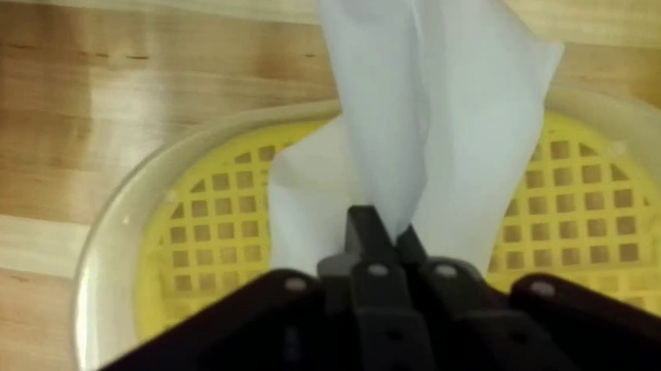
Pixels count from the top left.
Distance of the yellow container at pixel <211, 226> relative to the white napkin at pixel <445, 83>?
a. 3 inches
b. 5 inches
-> b
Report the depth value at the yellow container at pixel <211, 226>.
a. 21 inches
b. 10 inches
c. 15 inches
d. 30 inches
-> b
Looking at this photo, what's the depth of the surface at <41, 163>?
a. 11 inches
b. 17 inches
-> a
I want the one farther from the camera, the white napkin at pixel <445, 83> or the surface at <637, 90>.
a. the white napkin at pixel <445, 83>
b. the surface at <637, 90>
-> b
